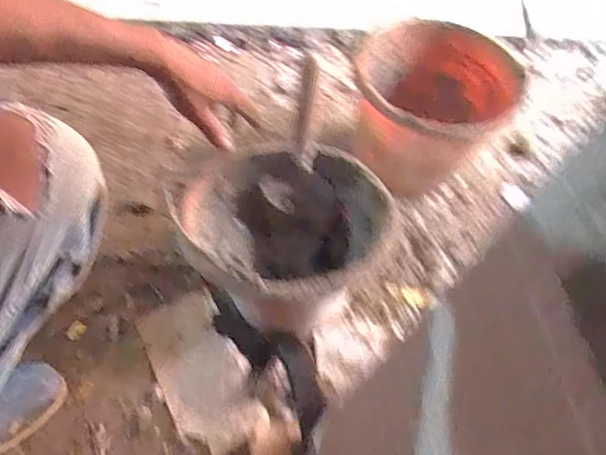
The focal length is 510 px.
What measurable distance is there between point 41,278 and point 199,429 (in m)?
0.28

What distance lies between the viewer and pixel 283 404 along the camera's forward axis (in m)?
0.61

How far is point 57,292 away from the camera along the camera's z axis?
0.42m

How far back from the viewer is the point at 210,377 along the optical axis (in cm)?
61.3

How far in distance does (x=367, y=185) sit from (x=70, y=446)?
0.47 m

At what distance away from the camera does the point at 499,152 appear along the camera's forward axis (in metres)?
0.91

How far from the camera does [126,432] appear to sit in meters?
0.58

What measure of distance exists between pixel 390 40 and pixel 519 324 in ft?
2.30

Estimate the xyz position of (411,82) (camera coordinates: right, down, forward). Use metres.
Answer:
(0.200, -0.268, 0.958)

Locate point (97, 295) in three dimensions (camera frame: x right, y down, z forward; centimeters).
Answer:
(-28.5, 9.4, 69.5)

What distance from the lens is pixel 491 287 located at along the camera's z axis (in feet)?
0.99

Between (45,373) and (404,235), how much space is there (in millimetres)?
522

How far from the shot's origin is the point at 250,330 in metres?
0.68

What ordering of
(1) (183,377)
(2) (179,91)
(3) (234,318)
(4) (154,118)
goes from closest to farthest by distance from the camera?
(2) (179,91) < (1) (183,377) < (3) (234,318) < (4) (154,118)

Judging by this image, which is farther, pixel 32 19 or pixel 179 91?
pixel 179 91

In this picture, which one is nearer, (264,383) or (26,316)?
(26,316)

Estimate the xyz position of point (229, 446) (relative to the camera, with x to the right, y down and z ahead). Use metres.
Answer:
(-0.082, 0.244, 0.566)

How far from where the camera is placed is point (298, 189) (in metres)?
0.67

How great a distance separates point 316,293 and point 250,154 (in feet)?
0.76

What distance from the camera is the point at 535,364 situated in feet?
0.87

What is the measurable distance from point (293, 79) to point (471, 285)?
0.84 metres

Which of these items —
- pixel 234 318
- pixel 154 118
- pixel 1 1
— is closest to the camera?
pixel 1 1

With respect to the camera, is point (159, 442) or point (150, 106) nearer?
point (159, 442)
